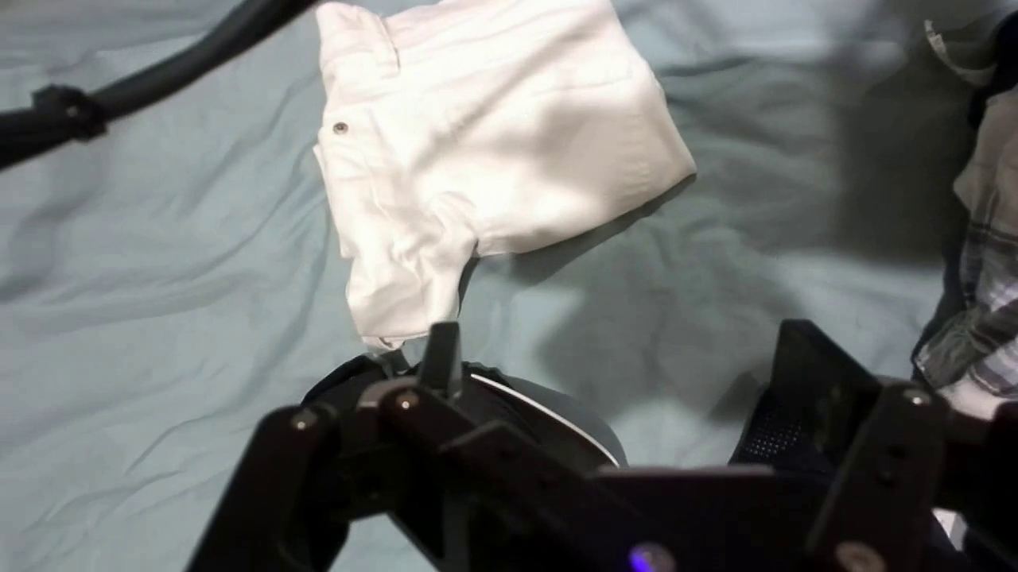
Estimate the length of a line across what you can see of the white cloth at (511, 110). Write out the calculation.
Actual size ≈ 22.6 cm
Endpoints: (327, 190), (639, 55)
Size in pixels = sqrt((639 - 327)^2 + (190 - 55)^2) = 340 px
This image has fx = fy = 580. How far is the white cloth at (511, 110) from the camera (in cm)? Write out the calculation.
Depth = focal length * actual size / size in pixels = 580 * 22.6 / 340 = 38.6 cm
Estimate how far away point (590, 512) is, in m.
0.08
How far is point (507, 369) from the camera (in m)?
0.44
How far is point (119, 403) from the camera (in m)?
0.54
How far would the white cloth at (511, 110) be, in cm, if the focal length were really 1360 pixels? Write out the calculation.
Depth = focal length * actual size / size in pixels = 1360 * 22.6 / 340 = 90.4 cm
